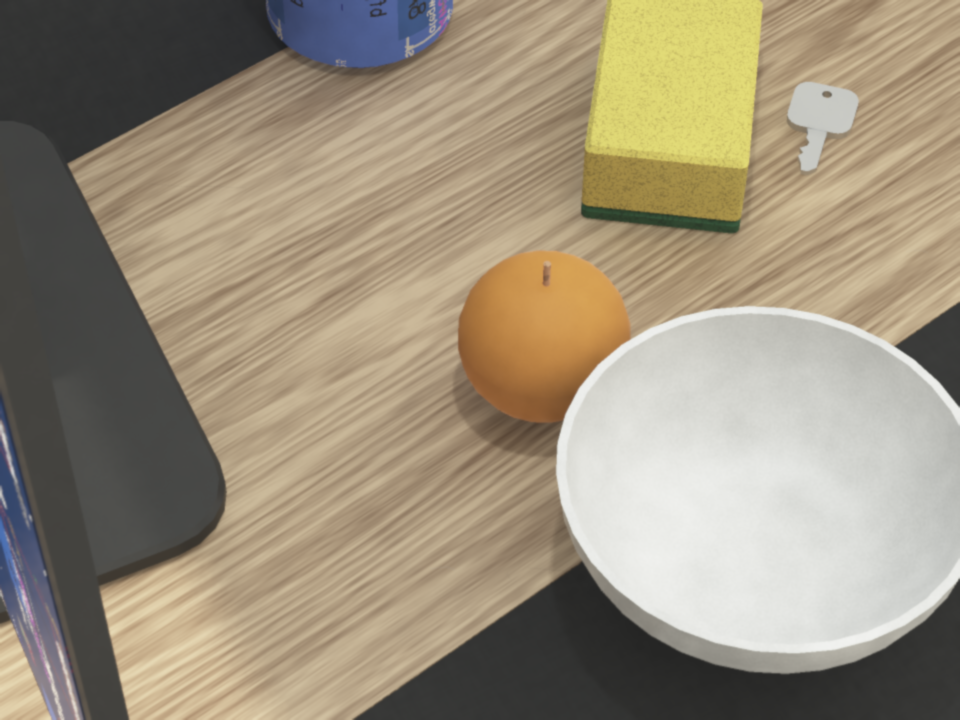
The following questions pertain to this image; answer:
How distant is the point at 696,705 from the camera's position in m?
0.72

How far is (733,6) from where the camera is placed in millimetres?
869

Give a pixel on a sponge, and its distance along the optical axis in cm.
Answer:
(672, 113), 83.2 cm

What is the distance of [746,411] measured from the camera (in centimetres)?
77.2

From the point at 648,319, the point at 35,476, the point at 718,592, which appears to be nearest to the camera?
the point at 35,476

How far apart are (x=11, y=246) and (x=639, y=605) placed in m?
0.35

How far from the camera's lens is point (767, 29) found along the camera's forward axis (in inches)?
36.12

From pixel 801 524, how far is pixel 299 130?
26.3 cm

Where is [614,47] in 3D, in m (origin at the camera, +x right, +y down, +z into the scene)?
(0.052, -0.120, 0.854)

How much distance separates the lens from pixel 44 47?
909mm

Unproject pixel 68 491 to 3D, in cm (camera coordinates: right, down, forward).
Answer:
(-7.8, 2.5, 42.0)

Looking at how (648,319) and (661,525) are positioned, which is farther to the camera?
(648,319)

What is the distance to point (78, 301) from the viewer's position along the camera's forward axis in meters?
0.81

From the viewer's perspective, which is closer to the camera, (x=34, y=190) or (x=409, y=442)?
(x=409, y=442)

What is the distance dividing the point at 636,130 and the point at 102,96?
0.22 meters

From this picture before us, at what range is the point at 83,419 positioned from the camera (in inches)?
30.49

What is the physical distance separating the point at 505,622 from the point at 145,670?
11.9 centimetres

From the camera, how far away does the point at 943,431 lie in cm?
73.7
